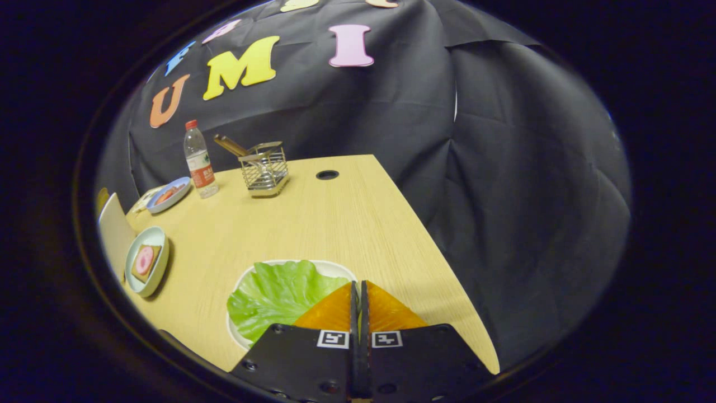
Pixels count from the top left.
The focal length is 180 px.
Question: Please verify whether the lens is less than 20 centimetres from the leafy greens at pixel (277,297).
Answer: Yes.

Question: Please verify whether the lens is less than 30 centimetres from the spot at (284,313).
Answer: Yes.

Question: Please verify whether the lens is less than 9 centimetres from the spot at (331,285).
Answer: No.

Question: Please verify whether the lens is less than 10 centimetres from the white tray at pixel (335,269).
Answer: No.

Question: Please verify whether the lens is less than 10 centimetres from the spot at (409,290).
Answer: No.

